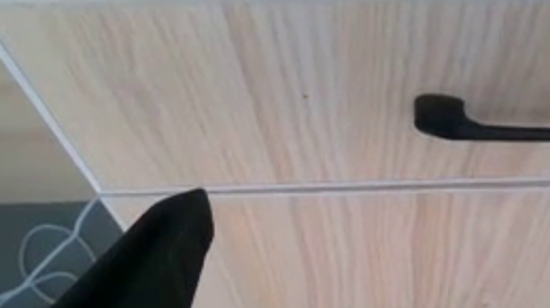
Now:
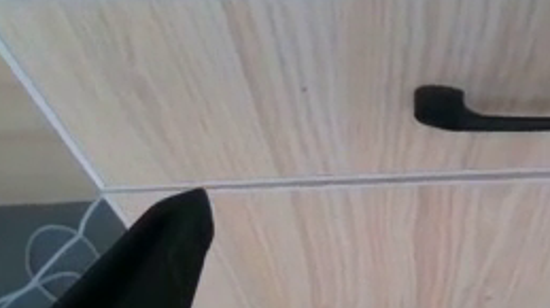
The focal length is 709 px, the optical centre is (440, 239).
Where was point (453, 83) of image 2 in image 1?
[453, 93]
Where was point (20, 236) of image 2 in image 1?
[14, 236]
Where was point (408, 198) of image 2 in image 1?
[407, 205]
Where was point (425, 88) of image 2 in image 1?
[426, 97]
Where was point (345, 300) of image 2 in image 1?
[341, 306]
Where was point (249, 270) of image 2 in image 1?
[246, 275]
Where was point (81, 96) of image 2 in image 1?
[80, 100]
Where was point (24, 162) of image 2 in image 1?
[20, 161]
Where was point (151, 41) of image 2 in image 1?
[152, 47]
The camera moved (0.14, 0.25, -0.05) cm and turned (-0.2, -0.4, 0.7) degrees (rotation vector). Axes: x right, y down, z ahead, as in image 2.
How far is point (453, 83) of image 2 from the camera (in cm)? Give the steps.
Same point in image 1: (453, 93)
Lens distortion: small
Corrected for the turn = (453, 93) rotated by (0.2, 0.4, -0.7) degrees = (456, 90)
Parallax in y = 90 − 83 = 7 px, too small to triangulate
Depth ≈ 29.4 cm
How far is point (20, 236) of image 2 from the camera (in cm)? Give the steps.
Same point in image 1: (14, 236)
Lens distortion: small
Corrected for the turn = (14, 236) rotated by (0.2, 0.4, -0.7) degrees = (21, 239)
Parallax in y = 239 − 236 = 3 px, too small to triangulate
Depth ≈ 106.9 cm
